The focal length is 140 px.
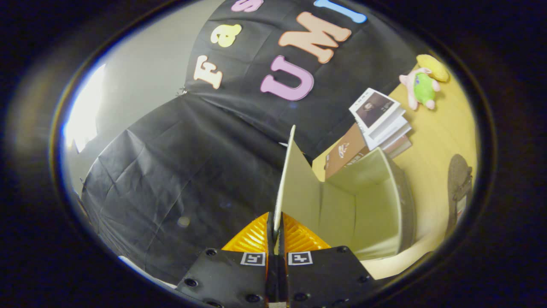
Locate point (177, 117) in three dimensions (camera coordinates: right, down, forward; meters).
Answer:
(-0.722, -0.350, 0.785)

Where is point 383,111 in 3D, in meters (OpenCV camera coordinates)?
(0.360, -0.184, 0.344)

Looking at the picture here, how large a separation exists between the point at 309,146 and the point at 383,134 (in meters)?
0.756

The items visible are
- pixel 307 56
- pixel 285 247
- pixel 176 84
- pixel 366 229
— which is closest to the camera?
pixel 285 247

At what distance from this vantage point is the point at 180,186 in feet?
1.822

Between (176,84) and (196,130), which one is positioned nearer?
(196,130)

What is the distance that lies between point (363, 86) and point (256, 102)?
755 mm

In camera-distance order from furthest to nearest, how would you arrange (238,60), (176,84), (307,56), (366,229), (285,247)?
(176,84)
(238,60)
(307,56)
(366,229)
(285,247)

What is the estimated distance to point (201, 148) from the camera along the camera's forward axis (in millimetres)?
734

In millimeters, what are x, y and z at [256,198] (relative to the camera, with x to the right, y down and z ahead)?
(-106, 229, 687)

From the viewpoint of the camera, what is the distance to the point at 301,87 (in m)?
0.769

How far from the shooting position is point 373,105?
16.35 inches

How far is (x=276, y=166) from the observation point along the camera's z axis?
0.878 metres

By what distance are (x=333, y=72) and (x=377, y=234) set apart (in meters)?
0.896

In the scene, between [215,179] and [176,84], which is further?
[176,84]

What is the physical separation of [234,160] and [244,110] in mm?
495

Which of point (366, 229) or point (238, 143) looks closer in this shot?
point (366, 229)

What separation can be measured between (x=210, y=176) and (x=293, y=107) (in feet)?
2.405

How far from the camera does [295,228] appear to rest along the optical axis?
0.349ft

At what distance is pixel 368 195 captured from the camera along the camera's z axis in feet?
1.183

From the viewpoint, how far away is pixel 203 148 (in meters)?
0.739

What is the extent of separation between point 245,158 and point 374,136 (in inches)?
26.53

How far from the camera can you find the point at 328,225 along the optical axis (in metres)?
0.289
